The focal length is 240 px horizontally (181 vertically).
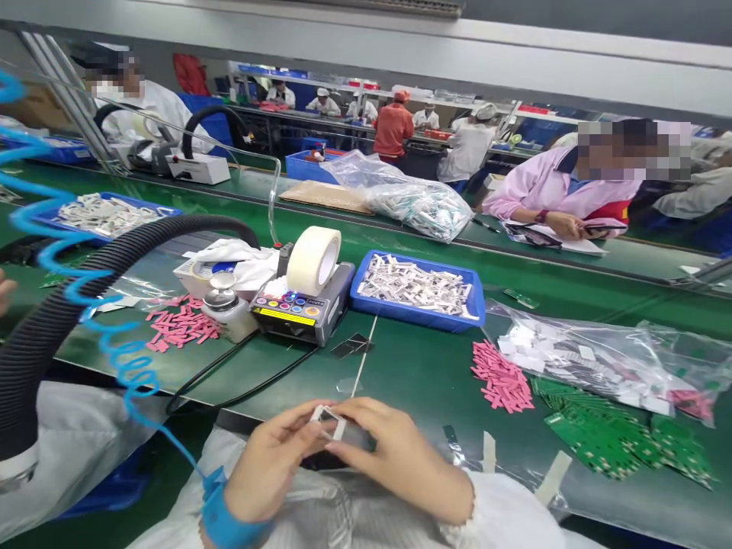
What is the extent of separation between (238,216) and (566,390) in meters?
1.460

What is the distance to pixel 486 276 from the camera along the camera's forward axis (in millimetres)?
1165

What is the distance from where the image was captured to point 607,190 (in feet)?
3.262

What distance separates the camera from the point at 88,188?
0.887m

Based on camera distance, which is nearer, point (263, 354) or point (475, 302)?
point (263, 354)

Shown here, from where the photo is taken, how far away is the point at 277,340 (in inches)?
16.15

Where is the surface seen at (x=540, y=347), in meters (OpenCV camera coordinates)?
(0.329, 0.184, 0.476)

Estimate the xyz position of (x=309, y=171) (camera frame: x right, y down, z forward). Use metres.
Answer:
(-0.467, -1.122, 1.898)

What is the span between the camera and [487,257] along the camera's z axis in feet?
4.615

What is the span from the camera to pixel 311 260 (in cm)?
26.9

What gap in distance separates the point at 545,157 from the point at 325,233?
1.150 metres

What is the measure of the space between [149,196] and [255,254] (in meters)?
1.078

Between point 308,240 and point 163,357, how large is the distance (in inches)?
13.70

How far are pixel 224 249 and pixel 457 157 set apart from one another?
3339mm

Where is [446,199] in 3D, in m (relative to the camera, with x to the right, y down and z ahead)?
(0.263, -0.327, 0.791)

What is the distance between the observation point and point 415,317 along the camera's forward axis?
1.505ft

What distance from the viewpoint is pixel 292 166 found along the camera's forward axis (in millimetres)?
1857

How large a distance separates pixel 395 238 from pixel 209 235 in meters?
0.612

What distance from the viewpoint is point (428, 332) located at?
0.480 m
